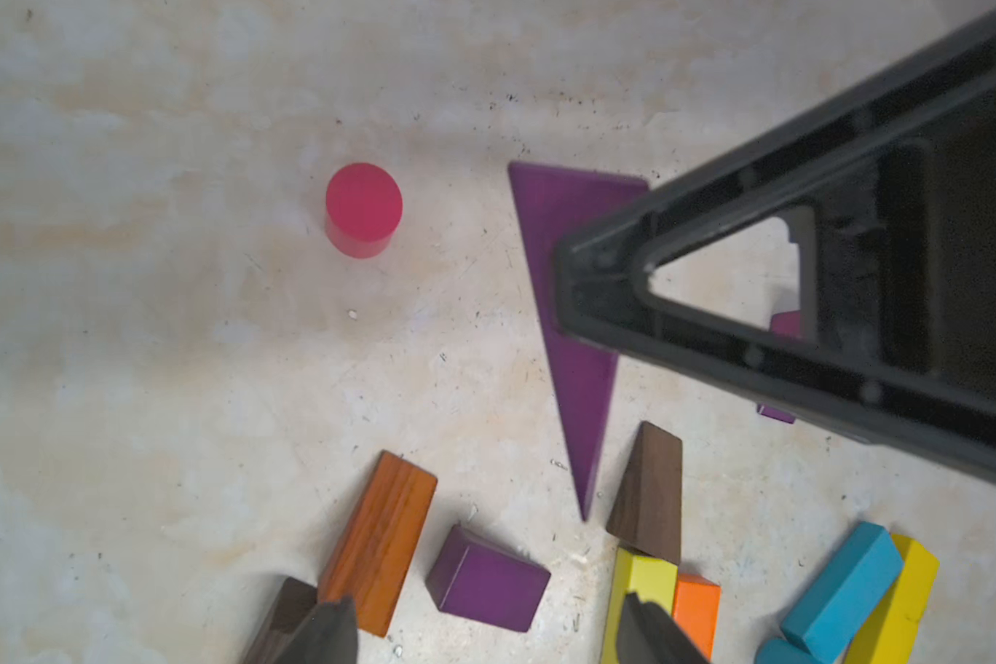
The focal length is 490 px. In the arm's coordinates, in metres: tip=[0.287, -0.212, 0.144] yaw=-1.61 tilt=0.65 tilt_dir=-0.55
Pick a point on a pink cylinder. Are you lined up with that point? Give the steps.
Pink cylinder: at (363, 211)
Spot straight below the gripper: (376, 489)
Offset right in the picture ≈ -0.009 m
Offset up in the picture ≈ 0.106 m
Picture right, in the arm's axes = (cos(yaw), sin(yaw)) = (cos(-1.61), sin(-1.61)) = (-0.039, -0.999)
Picture up, in the arm's axes = (-sin(yaw), cos(yaw)) = (0.999, -0.039)
Move = offset right * picture right + offset up * picture up = -0.009 * (-0.039, -0.999) + 0.106 * (0.999, -0.039) = (0.106, 0.005) m
Target = tip + move = (0.287, -0.212) + (0.106, 0.005) = (0.393, -0.207) m
Length of the move = sqrt(0.106^2 + 0.005^2) = 0.106 m
Lined up (within 0.02 m)? 0.106 >= 0.02, so no
